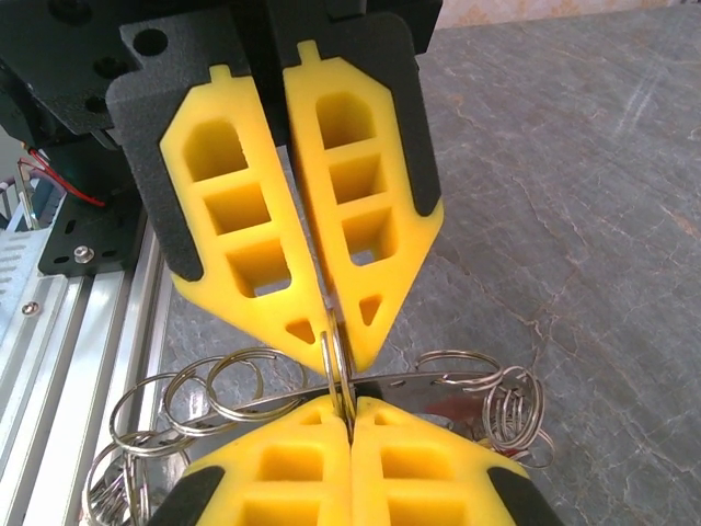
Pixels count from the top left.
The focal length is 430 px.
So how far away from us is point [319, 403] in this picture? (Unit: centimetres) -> 8.7 cm
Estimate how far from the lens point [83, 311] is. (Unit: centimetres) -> 30.0 cm
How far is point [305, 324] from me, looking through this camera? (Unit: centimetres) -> 8.9 cm
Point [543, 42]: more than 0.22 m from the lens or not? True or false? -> True
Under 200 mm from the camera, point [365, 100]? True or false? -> True
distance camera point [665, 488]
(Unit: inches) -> 8.6 in
